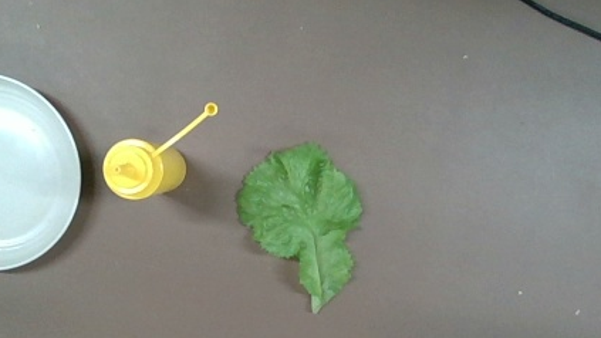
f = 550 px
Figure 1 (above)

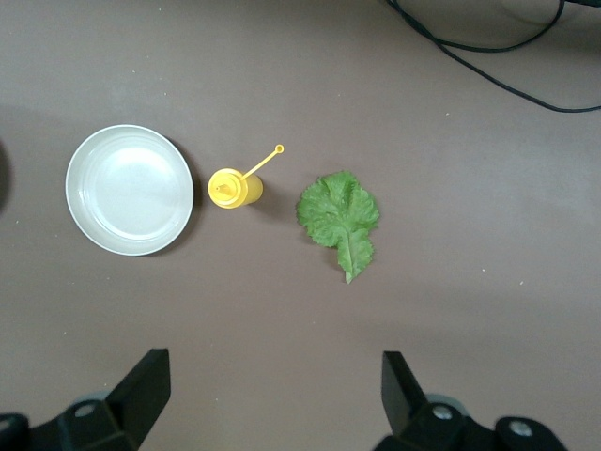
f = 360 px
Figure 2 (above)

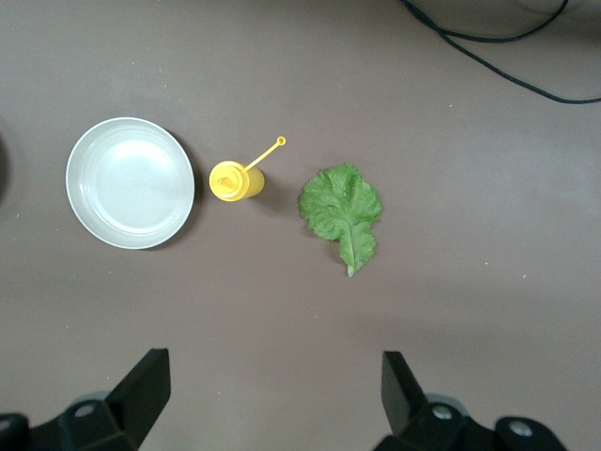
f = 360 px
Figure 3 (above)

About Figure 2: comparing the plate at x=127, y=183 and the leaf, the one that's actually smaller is the leaf.
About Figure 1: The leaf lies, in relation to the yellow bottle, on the right side of it in the image.
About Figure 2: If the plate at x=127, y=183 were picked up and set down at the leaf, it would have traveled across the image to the right.
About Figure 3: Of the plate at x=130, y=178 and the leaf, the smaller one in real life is the leaf.
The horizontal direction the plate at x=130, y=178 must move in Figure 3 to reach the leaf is right.
